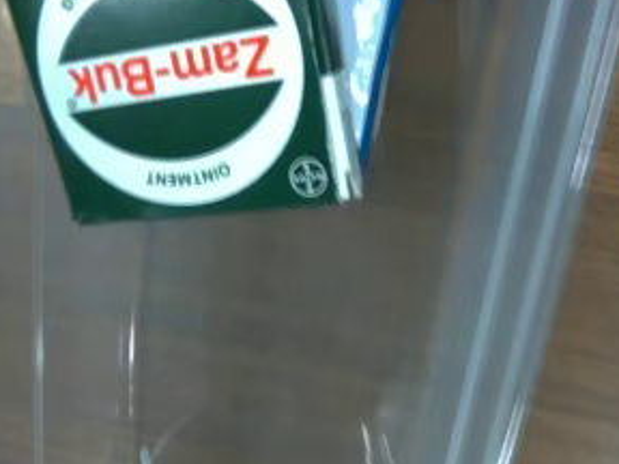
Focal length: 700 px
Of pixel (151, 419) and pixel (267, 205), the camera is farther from pixel (151, 419).
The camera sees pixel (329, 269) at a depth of 10 inches.
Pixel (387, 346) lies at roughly 10 inches from the camera.
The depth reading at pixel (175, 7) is 5 inches.
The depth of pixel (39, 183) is 10 inches.
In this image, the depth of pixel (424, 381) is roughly 10 inches.
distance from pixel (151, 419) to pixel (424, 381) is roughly 4 inches
